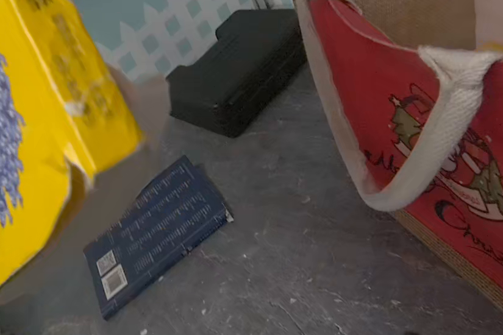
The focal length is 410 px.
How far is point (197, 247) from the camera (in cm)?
49.3
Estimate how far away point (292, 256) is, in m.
0.421
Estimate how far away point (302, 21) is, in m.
0.292
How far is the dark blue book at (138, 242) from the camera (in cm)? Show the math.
True size ≈ 19.1 cm
Edge pixels: (92, 279), (211, 184)
Size in pixels = √((211 - 92)² + (279 - 184)²) = 152 px
Distance = focal length × true size / size in pixels = 410 × 19.1 / 152 = 51.5 cm
